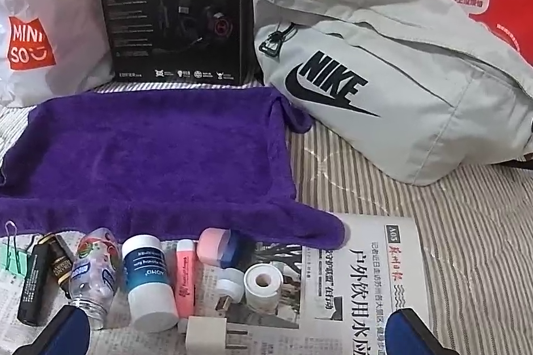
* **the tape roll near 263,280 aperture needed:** 1.1 inches
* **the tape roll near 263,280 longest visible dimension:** 1.5 inches
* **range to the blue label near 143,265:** 10.3 inches
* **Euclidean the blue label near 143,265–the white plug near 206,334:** 2.9 inches
